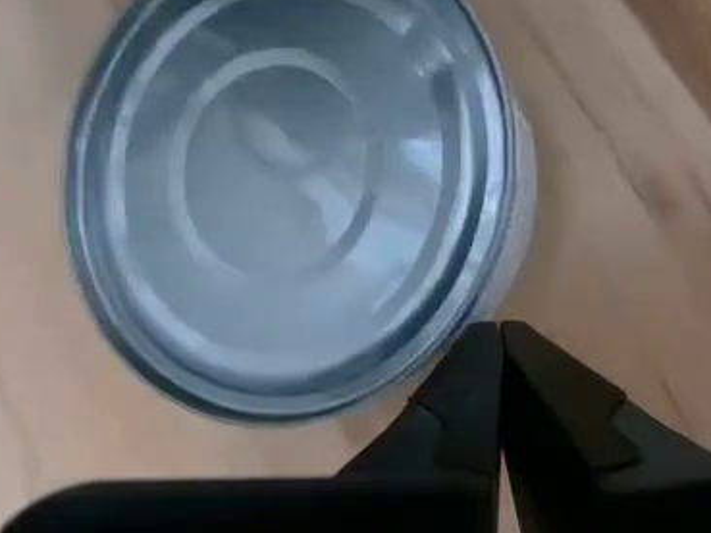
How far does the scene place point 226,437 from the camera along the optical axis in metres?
0.150

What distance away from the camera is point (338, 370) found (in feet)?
0.350

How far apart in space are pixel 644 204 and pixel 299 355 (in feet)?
0.226

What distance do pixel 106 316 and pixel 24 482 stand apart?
0.084m

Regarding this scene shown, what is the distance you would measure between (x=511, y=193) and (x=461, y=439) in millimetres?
49

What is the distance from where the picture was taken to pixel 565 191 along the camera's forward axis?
0.118 m

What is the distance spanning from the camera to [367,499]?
0.118ft

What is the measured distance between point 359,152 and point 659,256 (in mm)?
59

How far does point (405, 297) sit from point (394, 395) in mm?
35

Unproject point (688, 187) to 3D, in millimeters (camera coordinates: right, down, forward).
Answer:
(62, -15, 108)

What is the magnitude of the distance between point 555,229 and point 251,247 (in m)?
0.058

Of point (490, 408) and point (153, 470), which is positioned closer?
point (490, 408)

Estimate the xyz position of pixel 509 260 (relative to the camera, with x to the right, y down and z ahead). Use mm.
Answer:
(31, -1, 121)

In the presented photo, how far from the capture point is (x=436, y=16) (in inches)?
4.02

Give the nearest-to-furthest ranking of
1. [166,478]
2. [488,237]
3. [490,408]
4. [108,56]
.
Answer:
1. [490,408]
2. [488,237]
3. [108,56]
4. [166,478]

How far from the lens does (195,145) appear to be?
12.2 centimetres

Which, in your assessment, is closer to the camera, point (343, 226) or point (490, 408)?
point (490, 408)

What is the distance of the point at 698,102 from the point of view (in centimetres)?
10.8

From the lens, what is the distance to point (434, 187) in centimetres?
10.6

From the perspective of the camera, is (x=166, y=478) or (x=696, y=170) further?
(x=166, y=478)

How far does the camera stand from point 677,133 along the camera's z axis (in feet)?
0.358

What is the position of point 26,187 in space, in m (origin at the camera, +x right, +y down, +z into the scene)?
(-0.087, -0.021, 0.180)

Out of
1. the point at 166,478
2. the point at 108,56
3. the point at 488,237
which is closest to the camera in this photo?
the point at 488,237
